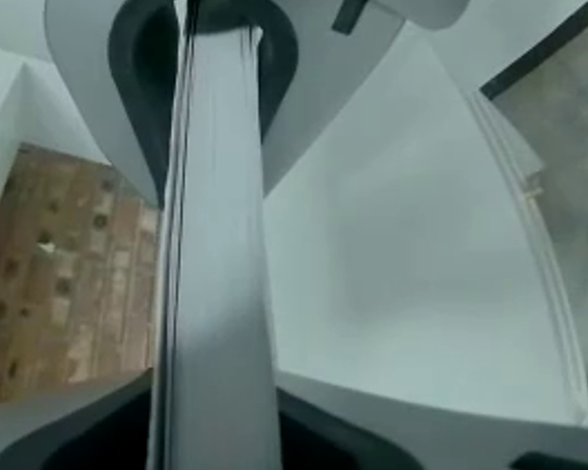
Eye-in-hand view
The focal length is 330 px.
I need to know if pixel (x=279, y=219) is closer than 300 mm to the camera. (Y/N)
N
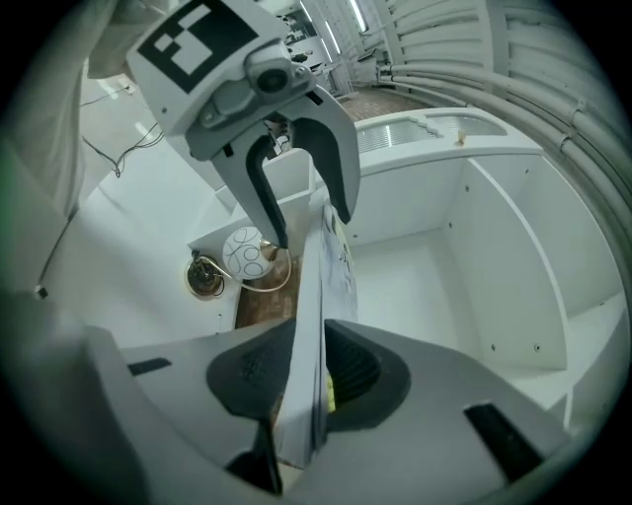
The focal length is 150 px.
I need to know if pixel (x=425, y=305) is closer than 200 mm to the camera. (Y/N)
N
